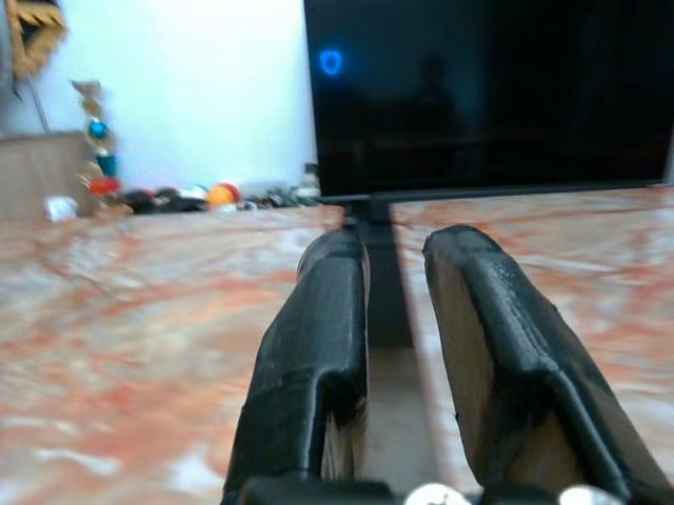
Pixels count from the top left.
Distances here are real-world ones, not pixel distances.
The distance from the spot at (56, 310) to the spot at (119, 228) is 402 millimetres.
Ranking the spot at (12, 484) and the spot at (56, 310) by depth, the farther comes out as the spot at (56, 310).
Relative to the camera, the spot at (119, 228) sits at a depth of 917 millimetres.
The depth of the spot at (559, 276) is 537 millimetres.
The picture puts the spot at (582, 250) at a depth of 606 millimetres.
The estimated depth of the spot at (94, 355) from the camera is 447 millimetres.
